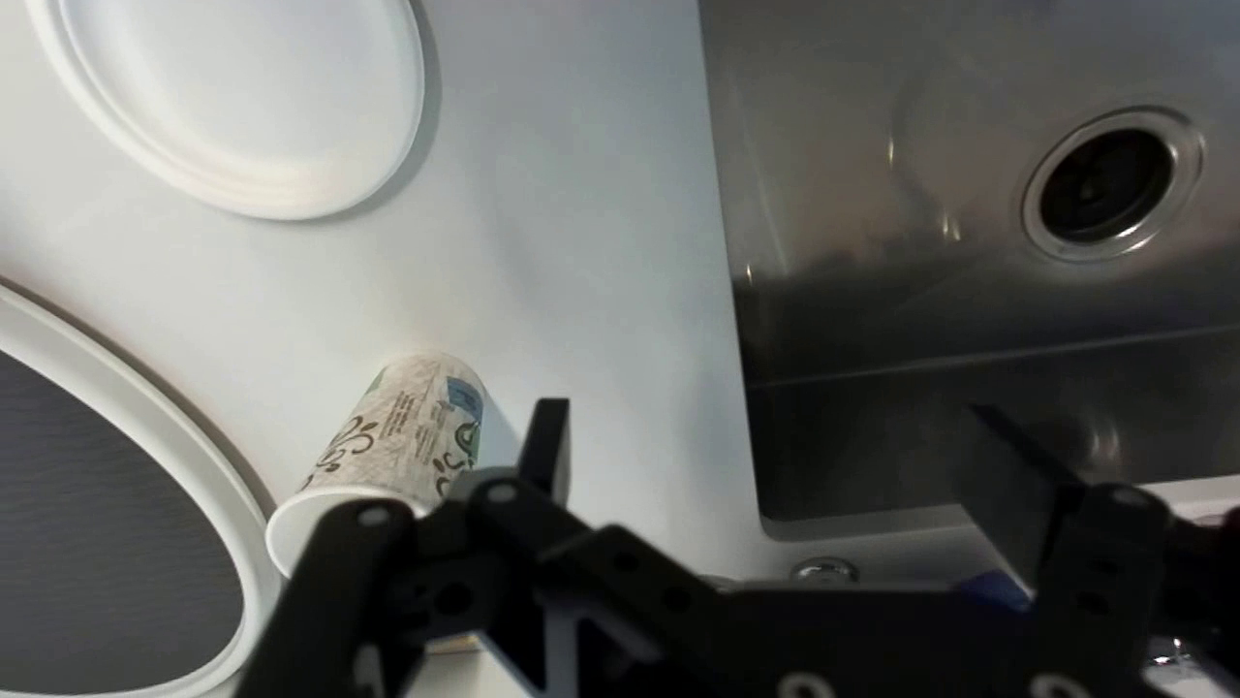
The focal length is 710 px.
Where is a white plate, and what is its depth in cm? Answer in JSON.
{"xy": [243, 97], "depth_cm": 31.2}
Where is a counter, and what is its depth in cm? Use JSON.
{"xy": [601, 213], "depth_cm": 33.8}
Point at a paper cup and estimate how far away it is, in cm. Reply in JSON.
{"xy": [417, 428], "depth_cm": 33.9}
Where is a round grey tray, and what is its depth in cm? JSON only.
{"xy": [88, 543], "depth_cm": 47.2}
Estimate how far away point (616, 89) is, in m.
0.30
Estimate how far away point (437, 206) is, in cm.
33.9
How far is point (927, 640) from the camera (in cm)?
8.7
